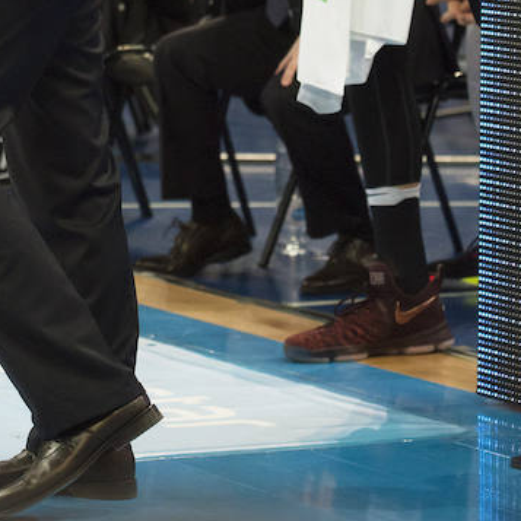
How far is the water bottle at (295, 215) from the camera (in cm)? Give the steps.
Endpoints: (284, 148), (287, 258)
Real span ≈ 31.7 cm
Apparent span = √((287 − 284)² + (258 − 148)²) = 110 px
Focal length ≈ 3880 px
Distance from the camera = focal length × real span ÷ apparent span = 3880 × 31.7 ÷ 110 = 1118.1 cm
